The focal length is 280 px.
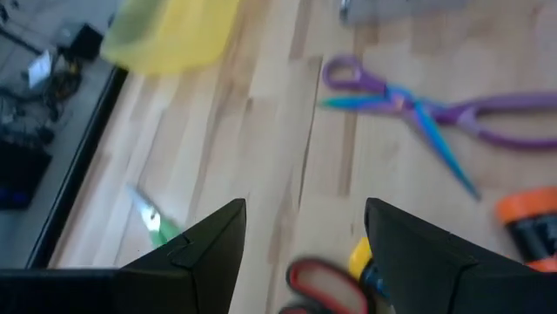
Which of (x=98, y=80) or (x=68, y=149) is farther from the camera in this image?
(x=98, y=80)

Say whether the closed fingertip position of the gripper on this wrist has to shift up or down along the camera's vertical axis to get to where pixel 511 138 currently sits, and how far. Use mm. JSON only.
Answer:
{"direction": "up", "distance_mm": 34}

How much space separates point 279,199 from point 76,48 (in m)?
3.151

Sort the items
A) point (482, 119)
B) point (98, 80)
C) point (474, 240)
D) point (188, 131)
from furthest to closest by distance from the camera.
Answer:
point (98, 80) > point (188, 131) > point (482, 119) > point (474, 240)

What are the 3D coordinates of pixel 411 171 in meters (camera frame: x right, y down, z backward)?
(0.102, 0.009, -0.221)

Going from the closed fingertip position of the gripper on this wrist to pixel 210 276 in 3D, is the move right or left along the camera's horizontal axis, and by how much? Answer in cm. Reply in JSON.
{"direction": "left", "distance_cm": 2.7}

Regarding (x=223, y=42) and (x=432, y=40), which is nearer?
(x=432, y=40)

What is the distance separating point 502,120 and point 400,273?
188 millimetres

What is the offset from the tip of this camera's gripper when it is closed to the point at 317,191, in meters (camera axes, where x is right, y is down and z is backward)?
(0.022, 0.009, -0.140)

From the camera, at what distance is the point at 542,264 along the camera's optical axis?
0.483 feet

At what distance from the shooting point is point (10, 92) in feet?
9.275

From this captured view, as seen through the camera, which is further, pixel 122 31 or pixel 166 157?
pixel 122 31

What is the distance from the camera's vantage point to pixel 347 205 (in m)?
0.233

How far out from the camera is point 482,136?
0.204m

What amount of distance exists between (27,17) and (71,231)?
4.927 meters

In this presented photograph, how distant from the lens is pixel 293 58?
0.323m

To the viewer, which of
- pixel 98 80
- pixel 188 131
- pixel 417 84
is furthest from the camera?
pixel 98 80

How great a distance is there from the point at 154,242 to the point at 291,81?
0.229 m

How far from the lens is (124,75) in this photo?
1.572ft

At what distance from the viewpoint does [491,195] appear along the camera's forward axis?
0.191 meters

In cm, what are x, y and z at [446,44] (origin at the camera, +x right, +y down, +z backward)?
(14.7, -10.2, -24.7)

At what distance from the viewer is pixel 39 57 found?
2.931 m

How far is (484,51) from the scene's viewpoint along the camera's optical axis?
230 millimetres

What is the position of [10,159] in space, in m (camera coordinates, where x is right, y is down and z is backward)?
(-2.008, -0.003, -2.067)

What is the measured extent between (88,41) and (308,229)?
3.210 meters

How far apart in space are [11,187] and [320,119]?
2729 millimetres

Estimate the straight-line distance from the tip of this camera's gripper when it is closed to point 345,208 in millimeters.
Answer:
133
